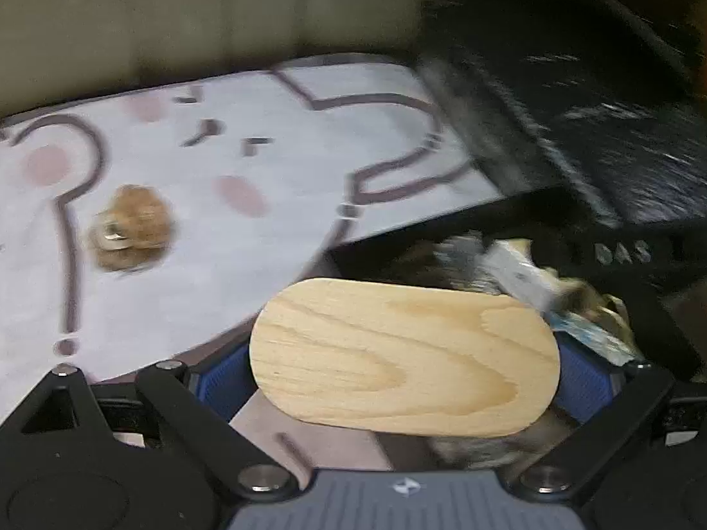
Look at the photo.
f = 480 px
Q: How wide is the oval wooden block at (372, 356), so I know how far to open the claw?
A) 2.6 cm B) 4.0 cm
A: B) 4.0 cm
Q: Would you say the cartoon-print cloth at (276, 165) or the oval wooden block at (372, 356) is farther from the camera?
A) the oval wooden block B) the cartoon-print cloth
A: B) the cartoon-print cloth
